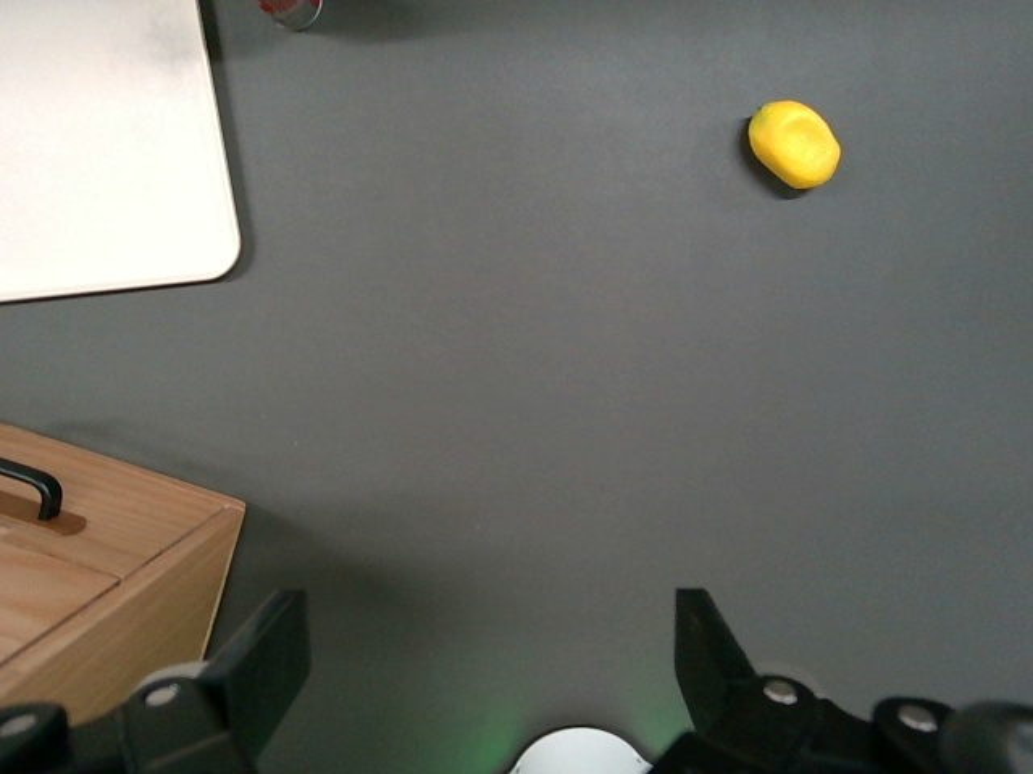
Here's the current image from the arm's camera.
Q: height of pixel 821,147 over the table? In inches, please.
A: Its height is 1.6 in.
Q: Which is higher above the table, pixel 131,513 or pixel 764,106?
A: Pixel 131,513 is higher.
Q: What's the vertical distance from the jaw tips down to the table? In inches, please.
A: The drop is 16.6 in.
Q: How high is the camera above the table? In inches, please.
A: It's 22.2 in up.
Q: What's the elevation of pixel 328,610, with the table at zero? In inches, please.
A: Its height is 0.0 in.
